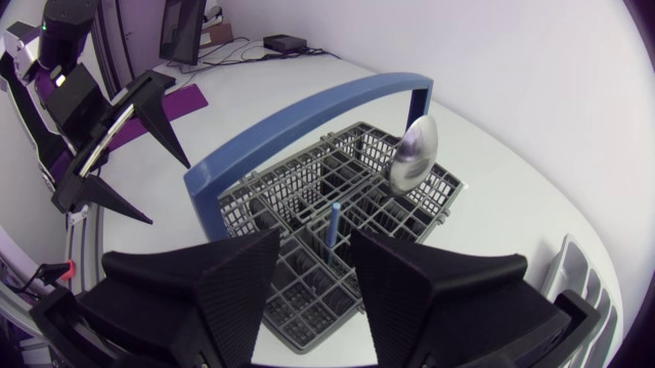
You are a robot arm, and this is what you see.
The camera depth at the spoon at 411,153 is 12 centimeters.
Measured point to point, the point at 455,64 and the spoon at 411,153 are 59 centimeters apart.
When the point at 457,19 and the point at 396,293 are compared by camera distance, the farther is the point at 457,19.
